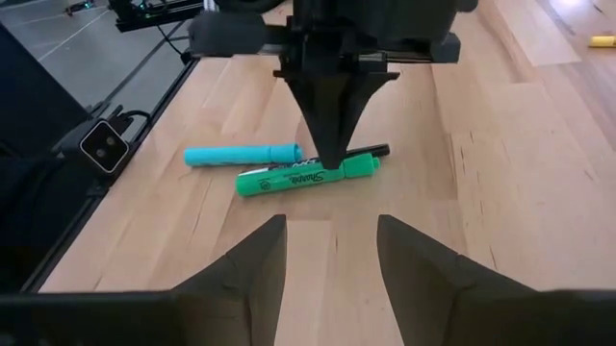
Operator: What's the distance between the green marker near (307, 177) and the cyan marker near (243, 155)?
A: 71 mm
B: 33 mm
C: 15 mm
D: 151 mm
Robot: A
Operator: How far from the camera would you say the point at (65, 118) is?
A: 543 mm
B: 1040 mm
C: 1992 mm
Robot: C
Operator: Looking at this photo, what's the depth of the green marker near (307, 177)?
A: 2376 mm
B: 545 mm
C: 261 mm
D: 1138 mm
Robot: C
Operator: In this photo, does the cyan marker near (243, 155) lie less than 540 mm from the point the shot was taken from?
A: Yes
B: No
Robot: A
Operator: Which has more distance from the camera: the point at (567, 202) or the point at (123, 185)?
A: the point at (567, 202)
B: the point at (123, 185)
Robot: B
Operator: Checking: how far is the point at (160, 193) from my camera right now?
A: 301 mm
B: 129 mm
C: 461 mm
D: 197 mm
Robot: A
